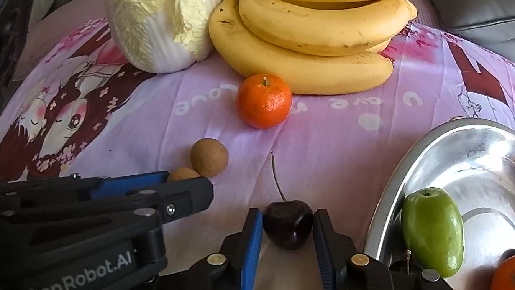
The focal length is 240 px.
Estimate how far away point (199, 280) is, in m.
0.065
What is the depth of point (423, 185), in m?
0.131
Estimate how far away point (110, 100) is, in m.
0.196
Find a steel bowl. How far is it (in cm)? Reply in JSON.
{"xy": [482, 158], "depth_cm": 14.2}
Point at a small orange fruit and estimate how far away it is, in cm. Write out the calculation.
Position in the image: (264, 98)
Opposite edges: (236, 101), (291, 101)
Size in pixels = 291 - 236 = 55 px
Physical size ≈ 3.8 cm
Depth = focal length · physical size / size in pixels = 240 · 3.8 / 55 = 16.6 cm
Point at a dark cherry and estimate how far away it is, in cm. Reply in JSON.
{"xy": [288, 221], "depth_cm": 11.8}
